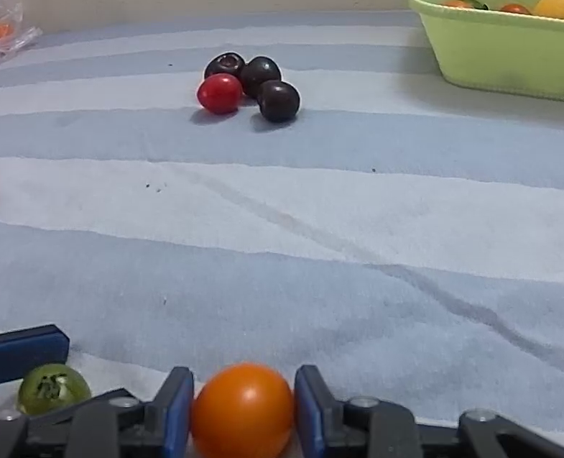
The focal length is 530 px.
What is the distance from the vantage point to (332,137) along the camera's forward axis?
281mm

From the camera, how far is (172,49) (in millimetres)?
435

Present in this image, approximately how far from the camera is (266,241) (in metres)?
0.221

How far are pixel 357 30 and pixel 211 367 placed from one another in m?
0.344

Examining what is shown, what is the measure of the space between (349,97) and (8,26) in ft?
1.461

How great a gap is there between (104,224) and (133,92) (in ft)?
0.522

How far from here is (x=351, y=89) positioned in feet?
1.071

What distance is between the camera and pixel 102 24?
0.567 meters

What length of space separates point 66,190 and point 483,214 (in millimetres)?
211

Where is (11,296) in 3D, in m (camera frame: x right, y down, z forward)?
(-0.119, 0.029, 0.213)

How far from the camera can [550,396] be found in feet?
0.491

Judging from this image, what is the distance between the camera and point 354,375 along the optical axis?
0.166m

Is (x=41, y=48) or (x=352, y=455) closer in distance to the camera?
(x=352, y=455)

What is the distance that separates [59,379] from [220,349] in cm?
5.7

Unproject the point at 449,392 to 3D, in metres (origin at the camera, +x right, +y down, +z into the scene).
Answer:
(0.053, 0.051, 0.157)

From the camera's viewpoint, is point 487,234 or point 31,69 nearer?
point 487,234

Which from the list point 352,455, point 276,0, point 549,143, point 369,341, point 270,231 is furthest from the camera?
point 276,0

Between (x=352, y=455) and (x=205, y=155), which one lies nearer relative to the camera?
(x=352, y=455)

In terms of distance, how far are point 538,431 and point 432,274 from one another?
0.240 ft

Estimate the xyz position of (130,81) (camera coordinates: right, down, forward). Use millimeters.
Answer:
(-114, -114, 387)

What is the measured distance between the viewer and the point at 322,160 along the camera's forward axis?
10.38 inches

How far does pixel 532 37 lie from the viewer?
0.268 meters

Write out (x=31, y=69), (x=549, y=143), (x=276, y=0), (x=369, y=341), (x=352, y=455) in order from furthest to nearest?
(x=276, y=0) → (x=31, y=69) → (x=549, y=143) → (x=369, y=341) → (x=352, y=455)
